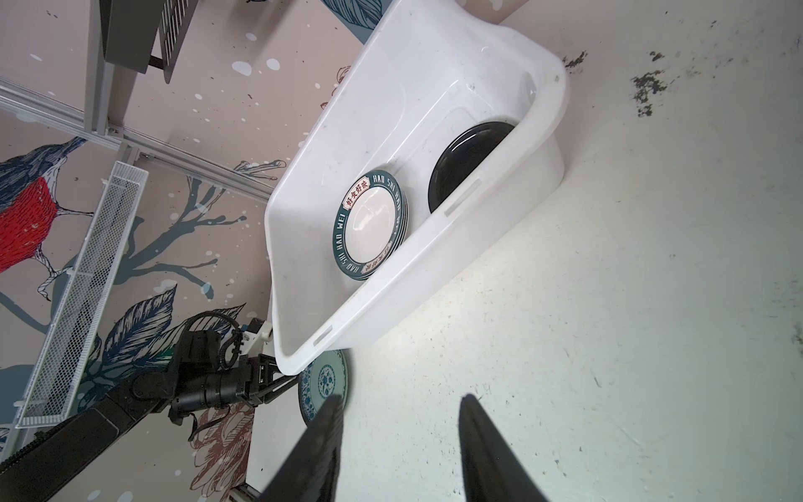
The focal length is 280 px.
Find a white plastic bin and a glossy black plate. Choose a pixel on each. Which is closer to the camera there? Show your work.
White plastic bin: at (444, 72), depth ≈ 44.7 cm
Glossy black plate: at (475, 143), depth ≈ 39.2 cm
Depths: 39.2 < 44.7
Closer to the camera: glossy black plate
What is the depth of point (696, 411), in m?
0.21
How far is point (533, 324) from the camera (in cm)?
30.7
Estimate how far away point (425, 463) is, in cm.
35.5
